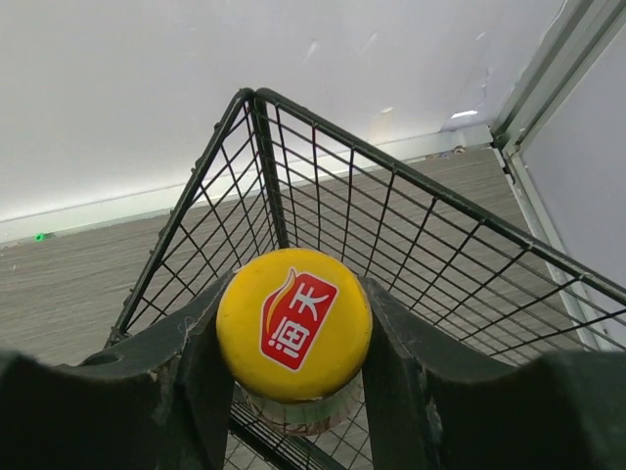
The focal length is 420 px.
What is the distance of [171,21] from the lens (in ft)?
0.809

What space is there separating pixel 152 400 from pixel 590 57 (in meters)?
0.381

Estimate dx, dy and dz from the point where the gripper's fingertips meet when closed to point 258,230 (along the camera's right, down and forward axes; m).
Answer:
(-0.042, -0.021, 0.213)

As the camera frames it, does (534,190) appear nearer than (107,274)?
No

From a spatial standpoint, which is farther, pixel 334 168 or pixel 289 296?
pixel 334 168

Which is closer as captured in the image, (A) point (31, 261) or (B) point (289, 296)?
(B) point (289, 296)

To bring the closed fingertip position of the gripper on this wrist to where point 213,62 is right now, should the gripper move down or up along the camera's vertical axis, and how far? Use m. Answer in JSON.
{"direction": "up", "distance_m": 0.132}

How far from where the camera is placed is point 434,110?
15.08 inches

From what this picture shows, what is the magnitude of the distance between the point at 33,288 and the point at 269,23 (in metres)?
0.287

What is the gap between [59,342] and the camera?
33.3cm

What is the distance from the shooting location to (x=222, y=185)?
39.3cm

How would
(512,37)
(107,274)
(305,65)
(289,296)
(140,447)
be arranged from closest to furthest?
1. (140,447)
2. (289,296)
3. (305,65)
4. (512,37)
5. (107,274)

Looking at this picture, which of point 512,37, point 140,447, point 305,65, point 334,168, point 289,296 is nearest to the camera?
point 140,447

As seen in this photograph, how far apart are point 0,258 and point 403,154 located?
375 millimetres

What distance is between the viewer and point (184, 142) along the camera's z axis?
0.346m

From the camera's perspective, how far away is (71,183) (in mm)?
358

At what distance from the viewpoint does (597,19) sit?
293 mm

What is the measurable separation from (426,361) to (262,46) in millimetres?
257

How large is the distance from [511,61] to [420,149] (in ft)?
0.346

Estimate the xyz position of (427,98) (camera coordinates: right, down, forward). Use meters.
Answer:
(0.099, -0.118, 0.365)

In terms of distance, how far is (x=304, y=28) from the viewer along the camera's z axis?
273mm

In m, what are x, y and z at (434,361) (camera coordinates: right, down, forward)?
(0.021, 0.022, 0.074)

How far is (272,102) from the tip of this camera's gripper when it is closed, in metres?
0.062

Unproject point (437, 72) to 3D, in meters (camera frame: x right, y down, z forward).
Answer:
(0.100, -0.130, 0.339)

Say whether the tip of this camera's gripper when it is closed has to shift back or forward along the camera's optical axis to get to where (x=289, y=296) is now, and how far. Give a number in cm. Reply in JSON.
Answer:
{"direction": "back", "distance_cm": 5.5}

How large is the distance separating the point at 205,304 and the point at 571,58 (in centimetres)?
34.7

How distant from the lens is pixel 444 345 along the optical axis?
85 millimetres
